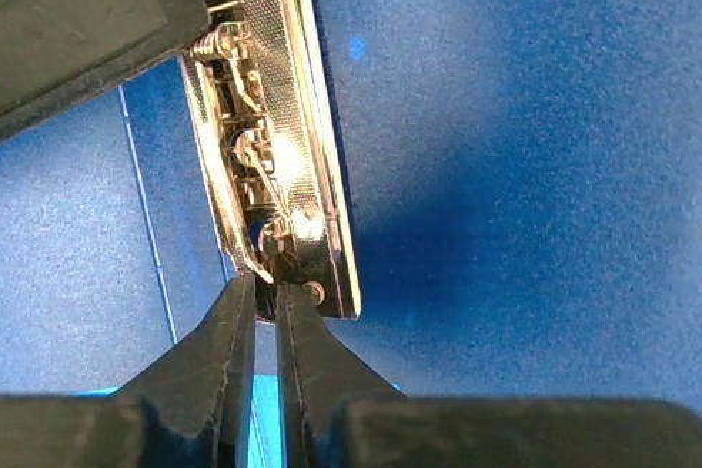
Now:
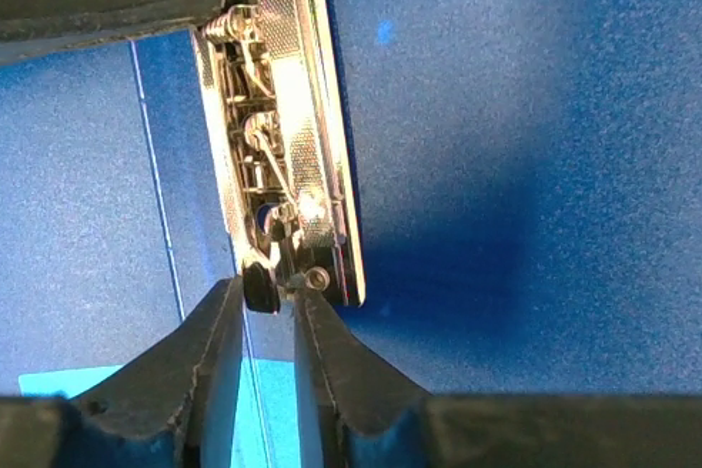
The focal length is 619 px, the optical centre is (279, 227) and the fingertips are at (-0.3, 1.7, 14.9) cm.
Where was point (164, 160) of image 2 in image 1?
[150, 179]
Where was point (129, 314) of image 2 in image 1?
[118, 336]
